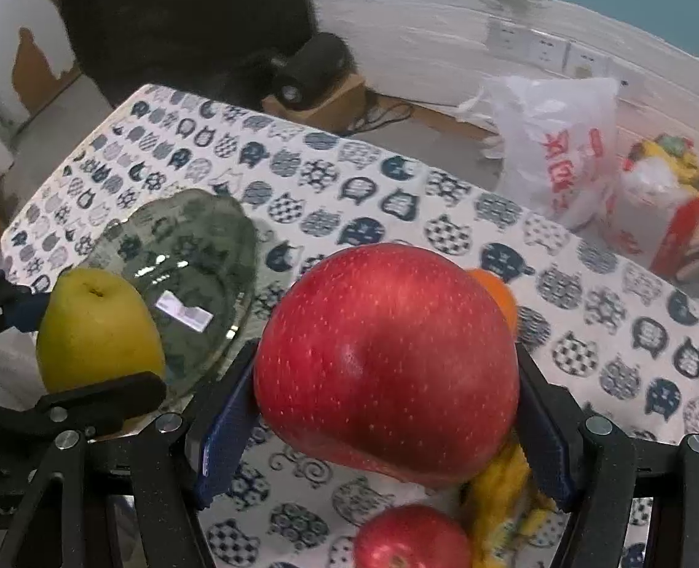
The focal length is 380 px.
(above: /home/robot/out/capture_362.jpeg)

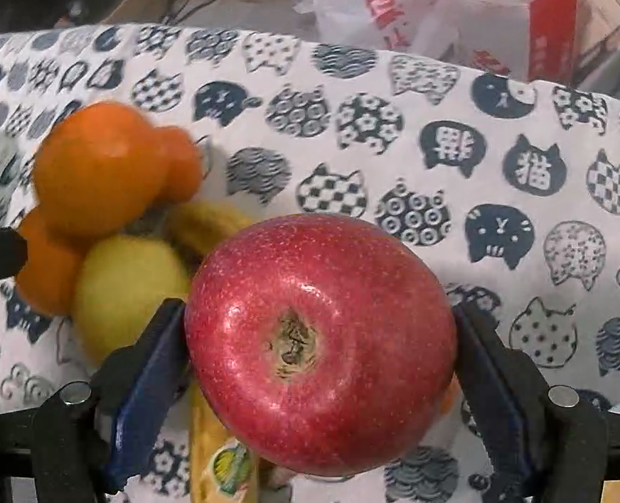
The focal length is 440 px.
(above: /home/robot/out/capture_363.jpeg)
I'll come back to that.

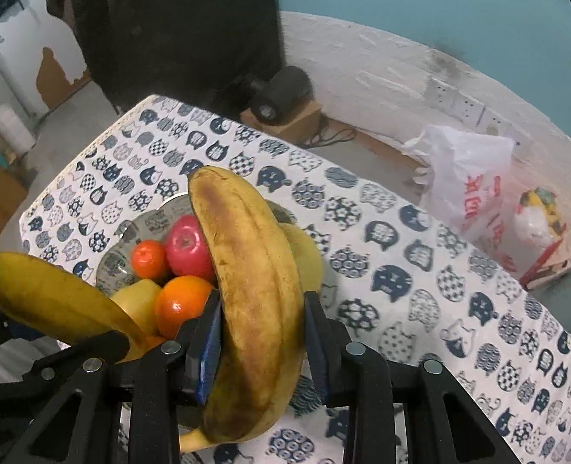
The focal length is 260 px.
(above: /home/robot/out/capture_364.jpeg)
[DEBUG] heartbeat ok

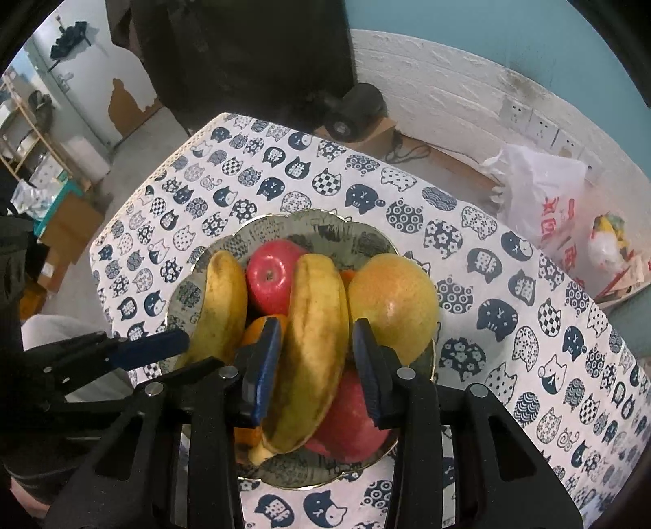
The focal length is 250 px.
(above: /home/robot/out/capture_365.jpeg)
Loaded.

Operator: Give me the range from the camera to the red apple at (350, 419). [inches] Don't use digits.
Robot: five inches
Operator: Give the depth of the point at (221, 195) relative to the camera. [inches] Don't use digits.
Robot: thirteen inches
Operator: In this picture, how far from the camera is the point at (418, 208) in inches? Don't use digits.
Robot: ten inches
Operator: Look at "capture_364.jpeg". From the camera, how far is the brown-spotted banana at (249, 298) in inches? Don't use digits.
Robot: four inches
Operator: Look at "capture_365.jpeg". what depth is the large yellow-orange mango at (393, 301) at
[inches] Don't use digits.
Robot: five inches
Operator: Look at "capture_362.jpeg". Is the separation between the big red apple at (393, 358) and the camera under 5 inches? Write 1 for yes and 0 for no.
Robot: 1
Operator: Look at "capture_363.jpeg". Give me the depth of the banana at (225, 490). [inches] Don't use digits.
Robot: seven inches
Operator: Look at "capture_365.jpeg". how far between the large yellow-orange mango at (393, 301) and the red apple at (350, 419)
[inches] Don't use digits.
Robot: three inches
